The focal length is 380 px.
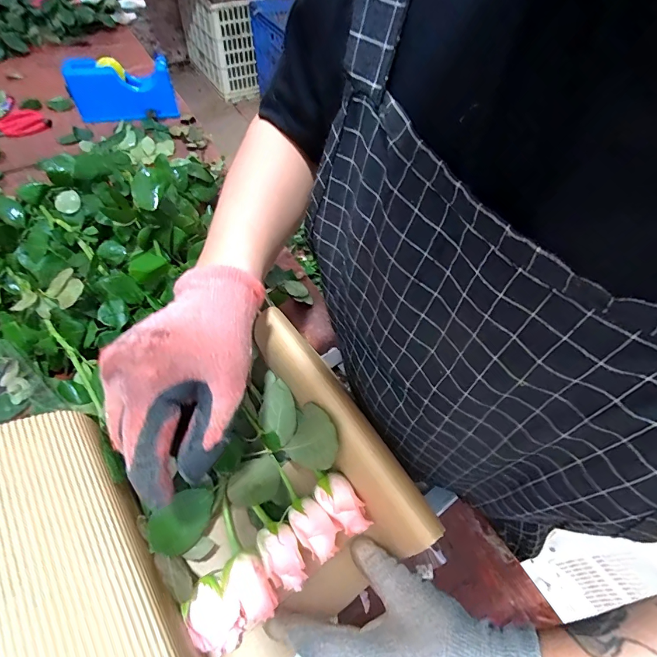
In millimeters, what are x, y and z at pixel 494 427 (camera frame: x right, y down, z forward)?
(90, 53, 204)

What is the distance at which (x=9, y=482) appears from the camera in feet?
0.767

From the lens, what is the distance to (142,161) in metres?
0.767

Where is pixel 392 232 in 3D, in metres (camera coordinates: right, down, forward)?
(0.035, -0.052, 0.203)

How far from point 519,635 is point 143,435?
242 mm

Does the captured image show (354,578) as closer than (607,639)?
No

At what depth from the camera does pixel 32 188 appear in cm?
46.7

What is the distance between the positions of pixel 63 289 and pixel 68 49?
51.32 inches

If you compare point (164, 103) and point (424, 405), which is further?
point (164, 103)

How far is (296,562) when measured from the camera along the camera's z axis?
26.9cm

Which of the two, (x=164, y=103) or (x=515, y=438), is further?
(x=164, y=103)

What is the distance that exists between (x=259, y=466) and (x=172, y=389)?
0.132 m

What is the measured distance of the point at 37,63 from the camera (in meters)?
1.171

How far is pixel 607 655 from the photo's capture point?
0.668ft

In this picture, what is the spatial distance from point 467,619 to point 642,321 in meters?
0.208

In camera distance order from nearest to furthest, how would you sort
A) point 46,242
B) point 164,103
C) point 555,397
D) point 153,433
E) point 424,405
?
1. point 555,397
2. point 153,433
3. point 424,405
4. point 46,242
5. point 164,103

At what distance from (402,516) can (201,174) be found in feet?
1.858

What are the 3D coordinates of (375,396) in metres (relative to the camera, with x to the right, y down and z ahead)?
(0.035, 0.052, 0.286)

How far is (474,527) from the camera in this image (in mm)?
395

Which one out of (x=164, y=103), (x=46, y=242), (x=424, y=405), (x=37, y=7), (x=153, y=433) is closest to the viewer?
(x=153, y=433)

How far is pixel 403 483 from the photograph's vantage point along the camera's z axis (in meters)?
0.253

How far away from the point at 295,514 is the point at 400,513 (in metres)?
0.080

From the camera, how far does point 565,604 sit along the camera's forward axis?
1.050 meters
